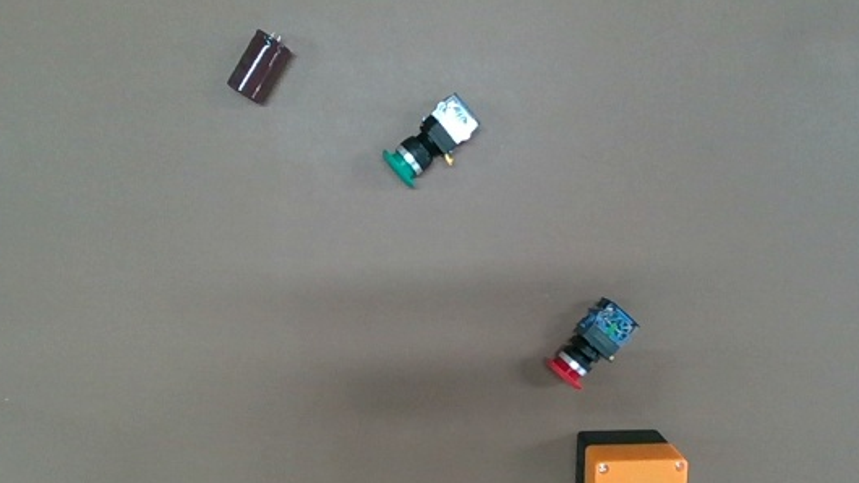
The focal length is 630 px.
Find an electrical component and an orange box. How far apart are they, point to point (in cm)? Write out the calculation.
Electrical component: at (451, 123), depth ~ 50.3 cm
Orange box: at (631, 472), depth ~ 52.0 cm
Difference across the image ~ 32.2 cm
Depth difference = 52.0 - 50.3 = 1.7 cm
Straight-line distance = sqrt(difference across the image**2 + depth difference**2) = sqrt(32.2**2 + 1.7**2) = 32.2 cm
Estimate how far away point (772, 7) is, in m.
0.513
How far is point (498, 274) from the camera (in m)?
0.552
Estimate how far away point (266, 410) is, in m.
0.573
